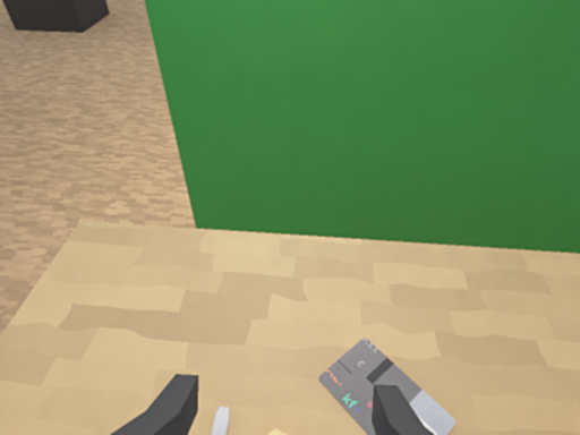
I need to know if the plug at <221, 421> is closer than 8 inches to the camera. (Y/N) N
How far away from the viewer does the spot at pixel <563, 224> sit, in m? 0.777 meters
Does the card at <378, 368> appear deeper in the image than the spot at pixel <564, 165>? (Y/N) N
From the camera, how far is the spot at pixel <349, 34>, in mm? 565 millimeters
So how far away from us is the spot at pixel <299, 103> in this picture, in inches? 25.4 inches
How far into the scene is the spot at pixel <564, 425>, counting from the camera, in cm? 27.0 centimeters
